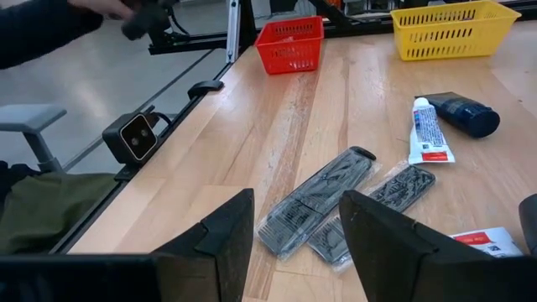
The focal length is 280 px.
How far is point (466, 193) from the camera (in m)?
0.222
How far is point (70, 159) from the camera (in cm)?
181.0
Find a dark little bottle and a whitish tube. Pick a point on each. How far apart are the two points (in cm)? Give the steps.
Dark little bottle: pixel (467, 113), depth ~ 26.9 cm
Whitish tube: pixel (428, 130), depth ~ 26.7 cm
Offset across the image ~ 4.4 cm
Depth offset = 26.9 - 26.7 = 0.2 cm
Distance = sqrt(offset across the image**2 + depth offset**2) = sqrt(4.4**2 + 0.2**2) = 4.4 cm
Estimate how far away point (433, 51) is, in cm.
42.2
